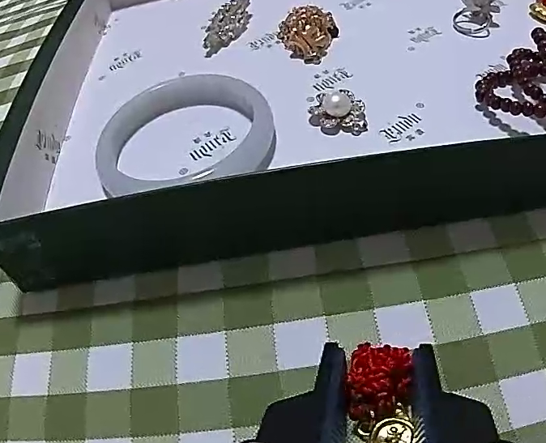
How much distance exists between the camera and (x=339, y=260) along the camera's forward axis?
0.15 m

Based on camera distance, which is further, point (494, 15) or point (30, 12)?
point (30, 12)

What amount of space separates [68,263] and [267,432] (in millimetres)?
92

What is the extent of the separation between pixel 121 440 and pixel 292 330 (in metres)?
0.06

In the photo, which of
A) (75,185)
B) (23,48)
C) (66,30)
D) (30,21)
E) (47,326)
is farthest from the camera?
(30,21)

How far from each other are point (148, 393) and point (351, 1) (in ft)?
0.73

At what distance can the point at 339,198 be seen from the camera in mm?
138

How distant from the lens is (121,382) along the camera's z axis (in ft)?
0.44

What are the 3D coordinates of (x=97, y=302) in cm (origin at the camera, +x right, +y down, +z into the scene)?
(-5.8, 2.5, 15.4)

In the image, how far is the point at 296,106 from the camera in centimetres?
19.9

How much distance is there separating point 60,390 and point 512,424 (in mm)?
129

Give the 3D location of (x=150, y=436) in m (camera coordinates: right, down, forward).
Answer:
(-0.035, 0.057, 0.124)

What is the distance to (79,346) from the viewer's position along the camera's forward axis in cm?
14.4

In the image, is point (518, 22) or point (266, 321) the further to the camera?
point (518, 22)

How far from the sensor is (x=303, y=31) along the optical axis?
225 millimetres

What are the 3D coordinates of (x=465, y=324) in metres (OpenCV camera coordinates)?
(0.054, 0.029, 0.132)

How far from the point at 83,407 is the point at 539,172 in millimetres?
154

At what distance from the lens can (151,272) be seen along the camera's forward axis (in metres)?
0.16

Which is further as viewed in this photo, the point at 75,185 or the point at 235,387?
the point at 75,185

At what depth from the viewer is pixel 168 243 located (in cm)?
14.6

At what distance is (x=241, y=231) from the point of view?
0.14 meters

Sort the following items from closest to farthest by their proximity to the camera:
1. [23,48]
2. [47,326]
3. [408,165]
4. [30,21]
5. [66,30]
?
[408,165] < [47,326] < [66,30] < [23,48] < [30,21]

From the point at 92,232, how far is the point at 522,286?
12.8 cm
